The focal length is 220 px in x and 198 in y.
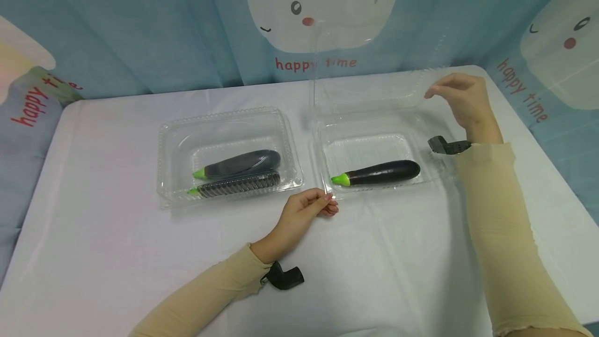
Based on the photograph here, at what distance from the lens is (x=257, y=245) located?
305 millimetres

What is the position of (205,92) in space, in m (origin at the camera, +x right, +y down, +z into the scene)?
(-0.237, -0.199, 0.512)

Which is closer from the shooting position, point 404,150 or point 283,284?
point 283,284

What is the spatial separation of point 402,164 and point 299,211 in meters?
0.217

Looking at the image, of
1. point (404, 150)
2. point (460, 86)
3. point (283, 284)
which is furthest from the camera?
point (404, 150)

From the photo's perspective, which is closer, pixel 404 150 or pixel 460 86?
pixel 460 86

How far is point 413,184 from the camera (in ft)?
1.383

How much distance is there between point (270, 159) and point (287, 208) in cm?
11.1

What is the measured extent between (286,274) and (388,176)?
255 mm

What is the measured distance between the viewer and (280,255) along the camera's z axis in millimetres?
311

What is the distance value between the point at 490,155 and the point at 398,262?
23.4cm

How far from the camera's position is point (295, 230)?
30.6 cm

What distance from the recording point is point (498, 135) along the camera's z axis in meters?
0.352

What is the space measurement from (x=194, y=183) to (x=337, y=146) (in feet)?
0.938

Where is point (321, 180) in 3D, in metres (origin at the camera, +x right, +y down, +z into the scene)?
(0.031, 0.026, 0.420)

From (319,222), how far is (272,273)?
0.118 m

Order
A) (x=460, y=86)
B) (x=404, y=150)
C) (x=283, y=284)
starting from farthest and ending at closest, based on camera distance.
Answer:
(x=404, y=150) → (x=460, y=86) → (x=283, y=284)

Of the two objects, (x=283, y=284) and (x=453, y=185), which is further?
(x=453, y=185)

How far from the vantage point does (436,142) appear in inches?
15.58

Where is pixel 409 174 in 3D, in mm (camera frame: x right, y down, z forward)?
(193, 12, 401)

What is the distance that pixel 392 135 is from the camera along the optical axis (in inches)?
18.37

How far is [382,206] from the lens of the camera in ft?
1.330

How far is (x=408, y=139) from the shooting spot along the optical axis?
46.0cm
